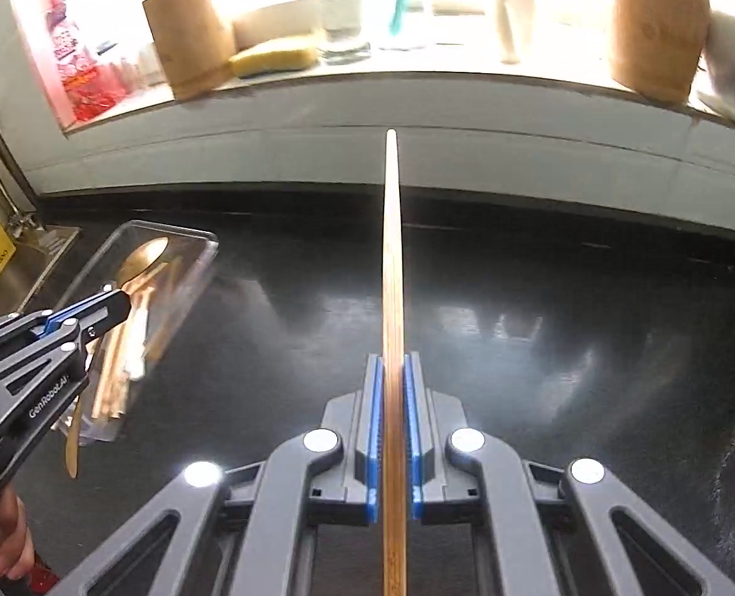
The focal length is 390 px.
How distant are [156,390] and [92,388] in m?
0.10

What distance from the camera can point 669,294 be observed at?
1.001 feet

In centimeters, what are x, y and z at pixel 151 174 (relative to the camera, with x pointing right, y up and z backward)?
(-33.7, 18.3, -50.2)

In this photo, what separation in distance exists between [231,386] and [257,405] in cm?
3.5

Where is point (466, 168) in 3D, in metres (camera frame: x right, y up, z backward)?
(0.099, 0.130, -0.363)

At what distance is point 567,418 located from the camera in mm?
261

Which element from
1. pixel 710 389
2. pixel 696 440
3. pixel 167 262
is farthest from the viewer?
pixel 167 262

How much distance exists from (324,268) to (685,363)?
1.234ft

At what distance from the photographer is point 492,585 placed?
0.146 feet

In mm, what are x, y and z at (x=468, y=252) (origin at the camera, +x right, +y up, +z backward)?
(104, 47, -384)

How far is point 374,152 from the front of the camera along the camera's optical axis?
37.8cm

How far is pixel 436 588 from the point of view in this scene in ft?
0.67

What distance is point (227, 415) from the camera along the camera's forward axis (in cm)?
31.1

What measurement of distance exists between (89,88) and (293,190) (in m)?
0.40

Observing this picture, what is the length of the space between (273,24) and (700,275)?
1.850 ft

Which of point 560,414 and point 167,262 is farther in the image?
point 167,262

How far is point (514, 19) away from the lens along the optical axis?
0.25m

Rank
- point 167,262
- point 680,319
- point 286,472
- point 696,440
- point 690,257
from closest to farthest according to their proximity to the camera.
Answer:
point 286,472 → point 696,440 → point 680,319 → point 690,257 → point 167,262

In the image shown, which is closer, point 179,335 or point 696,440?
point 696,440

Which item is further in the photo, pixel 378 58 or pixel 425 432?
pixel 378 58

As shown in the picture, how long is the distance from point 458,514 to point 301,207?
0.43 m

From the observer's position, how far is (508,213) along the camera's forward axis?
14.66 inches

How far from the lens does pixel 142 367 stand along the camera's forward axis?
35.1 cm
